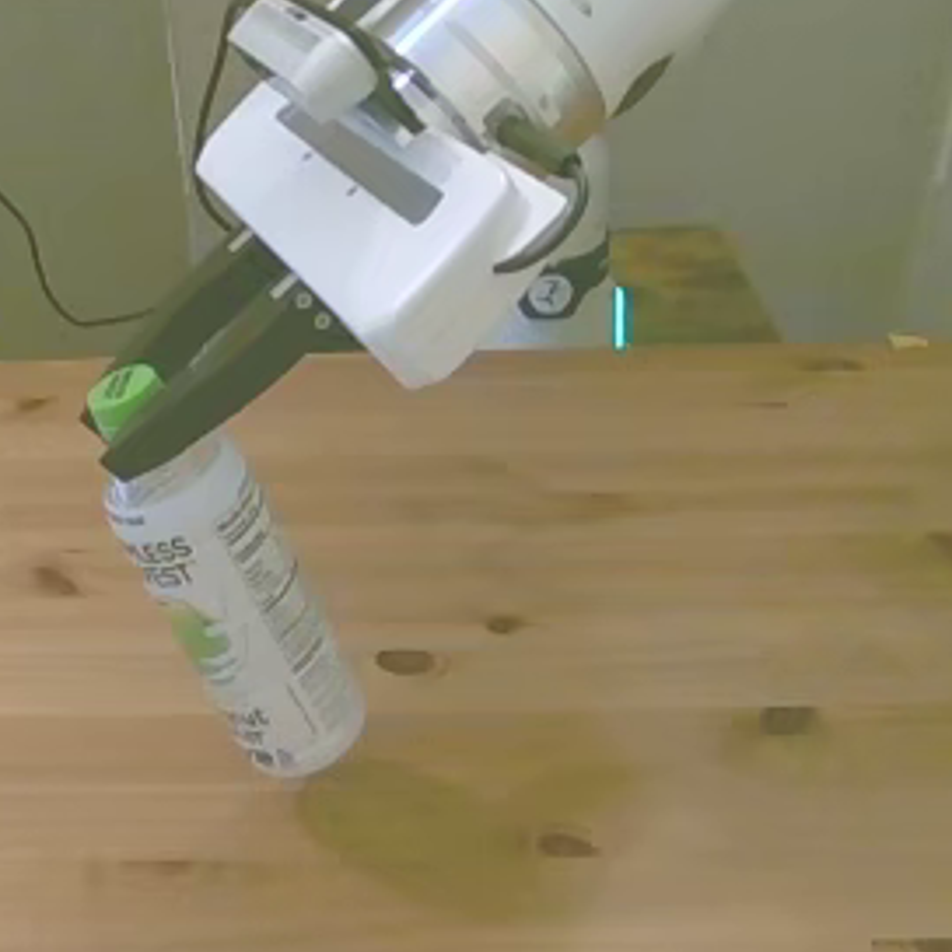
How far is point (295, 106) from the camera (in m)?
0.57
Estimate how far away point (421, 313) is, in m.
0.44
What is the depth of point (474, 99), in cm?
47.9
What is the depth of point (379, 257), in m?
0.46
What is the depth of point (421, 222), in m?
0.46
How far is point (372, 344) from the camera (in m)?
0.45
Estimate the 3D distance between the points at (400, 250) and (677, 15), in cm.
13.9
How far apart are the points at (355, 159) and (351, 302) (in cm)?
8.5
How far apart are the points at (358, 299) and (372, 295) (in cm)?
0.6
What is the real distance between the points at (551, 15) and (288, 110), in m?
0.14
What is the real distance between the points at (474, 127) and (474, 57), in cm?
2.4
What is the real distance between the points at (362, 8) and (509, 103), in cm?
9.8
